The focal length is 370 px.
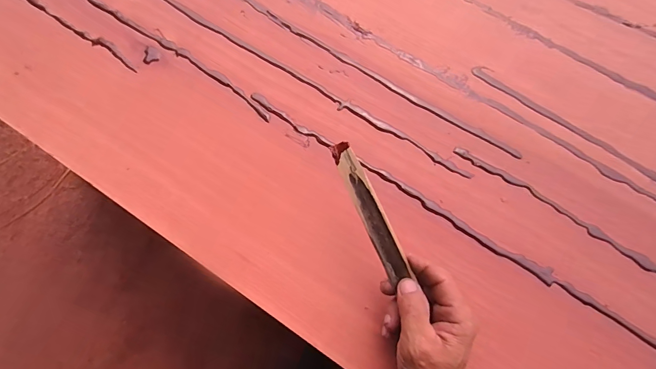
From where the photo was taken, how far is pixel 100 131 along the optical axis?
0.475m

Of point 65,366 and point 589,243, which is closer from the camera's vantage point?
point 589,243

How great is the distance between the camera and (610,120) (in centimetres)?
44.4

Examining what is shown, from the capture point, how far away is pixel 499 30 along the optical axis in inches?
19.03

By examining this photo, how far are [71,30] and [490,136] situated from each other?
0.575 metres

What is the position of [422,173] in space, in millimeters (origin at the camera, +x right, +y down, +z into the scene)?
(114, -13, 443)

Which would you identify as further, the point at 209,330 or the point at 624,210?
the point at 209,330

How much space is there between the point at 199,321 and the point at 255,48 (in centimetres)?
108.8

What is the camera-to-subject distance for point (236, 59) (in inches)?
19.62

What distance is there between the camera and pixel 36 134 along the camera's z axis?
47.1 cm

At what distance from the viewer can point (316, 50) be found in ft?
1.626

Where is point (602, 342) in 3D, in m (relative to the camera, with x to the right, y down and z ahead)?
(0.279, 0.160, 0.372)

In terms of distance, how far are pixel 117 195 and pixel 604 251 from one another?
0.559 meters

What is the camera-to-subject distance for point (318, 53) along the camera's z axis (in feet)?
1.620

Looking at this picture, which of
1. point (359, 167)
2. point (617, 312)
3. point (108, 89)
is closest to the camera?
point (359, 167)

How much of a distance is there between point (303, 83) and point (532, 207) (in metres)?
0.315

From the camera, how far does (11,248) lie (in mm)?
1406

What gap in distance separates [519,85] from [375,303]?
1.092 ft

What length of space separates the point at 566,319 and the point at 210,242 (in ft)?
1.271

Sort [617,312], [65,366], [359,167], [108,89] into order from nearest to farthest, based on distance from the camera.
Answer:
[359,167], [617,312], [108,89], [65,366]

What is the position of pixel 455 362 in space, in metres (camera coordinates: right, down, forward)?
(0.107, 0.149, 0.311)

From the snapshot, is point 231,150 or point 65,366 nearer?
point 231,150

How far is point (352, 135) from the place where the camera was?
45.9 cm
